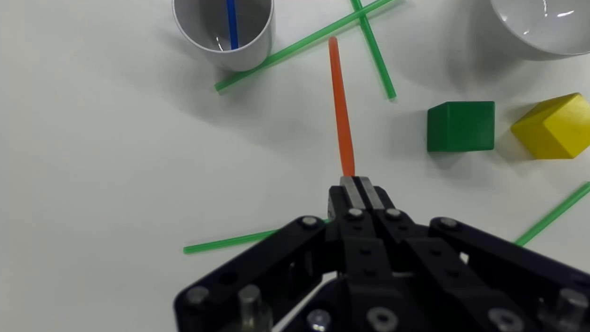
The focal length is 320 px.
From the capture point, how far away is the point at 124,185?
15.32 inches

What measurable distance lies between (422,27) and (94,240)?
0.468 meters

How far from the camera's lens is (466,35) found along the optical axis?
0.377m

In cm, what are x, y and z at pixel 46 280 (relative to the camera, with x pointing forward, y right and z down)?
(39.4, -30.6, 14.1)

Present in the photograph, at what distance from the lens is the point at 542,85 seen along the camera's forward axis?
0.376 metres

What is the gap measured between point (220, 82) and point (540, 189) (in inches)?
15.49

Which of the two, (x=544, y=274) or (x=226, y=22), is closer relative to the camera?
(x=544, y=274)

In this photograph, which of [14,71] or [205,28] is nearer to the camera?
[205,28]

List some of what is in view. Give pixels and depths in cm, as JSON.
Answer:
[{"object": "mug", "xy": [251, 58], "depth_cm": 32.3}, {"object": "green cube", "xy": [465, 126], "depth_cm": 32.9}, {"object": "straw", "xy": [340, 105], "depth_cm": 37.8}]

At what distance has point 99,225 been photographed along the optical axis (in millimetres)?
391

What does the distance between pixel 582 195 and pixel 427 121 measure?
0.644 ft

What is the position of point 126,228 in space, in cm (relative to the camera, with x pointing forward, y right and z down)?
(39.0, -20.5, 7.6)

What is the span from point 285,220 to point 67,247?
0.886ft

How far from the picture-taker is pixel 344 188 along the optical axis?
157 millimetres

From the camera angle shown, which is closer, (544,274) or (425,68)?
(544,274)

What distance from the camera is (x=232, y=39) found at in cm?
34.7

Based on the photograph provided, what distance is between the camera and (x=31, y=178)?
392 millimetres

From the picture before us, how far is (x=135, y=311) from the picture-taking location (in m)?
0.391
